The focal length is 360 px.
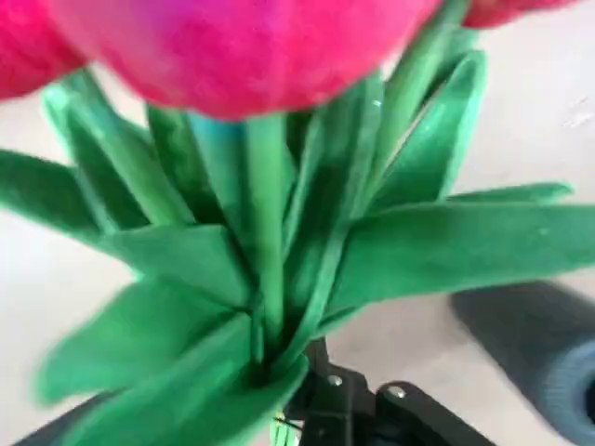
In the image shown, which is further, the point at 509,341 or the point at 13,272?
the point at 13,272

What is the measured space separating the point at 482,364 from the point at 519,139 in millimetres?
270

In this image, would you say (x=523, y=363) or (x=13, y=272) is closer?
(x=523, y=363)

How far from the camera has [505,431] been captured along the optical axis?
448 millimetres

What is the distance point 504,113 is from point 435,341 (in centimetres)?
27.5

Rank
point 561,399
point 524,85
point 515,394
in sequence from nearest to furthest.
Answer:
1. point 561,399
2. point 524,85
3. point 515,394

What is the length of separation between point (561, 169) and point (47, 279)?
25.10 inches

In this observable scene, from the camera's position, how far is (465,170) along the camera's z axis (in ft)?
1.33

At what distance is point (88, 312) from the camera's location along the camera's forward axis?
1.529 feet

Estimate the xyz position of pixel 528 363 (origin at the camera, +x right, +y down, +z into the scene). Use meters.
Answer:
(0.162, 0.098, 0.253)

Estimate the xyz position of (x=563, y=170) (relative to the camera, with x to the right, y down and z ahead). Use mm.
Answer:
(294, -63, 398)

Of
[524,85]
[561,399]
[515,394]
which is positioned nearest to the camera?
[561,399]

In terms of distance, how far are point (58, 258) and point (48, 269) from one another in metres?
0.02

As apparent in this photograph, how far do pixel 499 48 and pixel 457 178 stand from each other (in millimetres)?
144

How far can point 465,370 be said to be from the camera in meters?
0.44

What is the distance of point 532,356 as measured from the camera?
253mm

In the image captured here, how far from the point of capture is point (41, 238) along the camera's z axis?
45.6 cm

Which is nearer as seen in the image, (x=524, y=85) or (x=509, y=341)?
(x=509, y=341)

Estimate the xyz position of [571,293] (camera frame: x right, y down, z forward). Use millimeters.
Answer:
(229, 56, 301)

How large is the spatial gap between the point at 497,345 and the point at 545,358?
0.06 m

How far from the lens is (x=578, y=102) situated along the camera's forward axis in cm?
38.7

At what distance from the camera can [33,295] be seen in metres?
0.47

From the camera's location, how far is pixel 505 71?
387mm
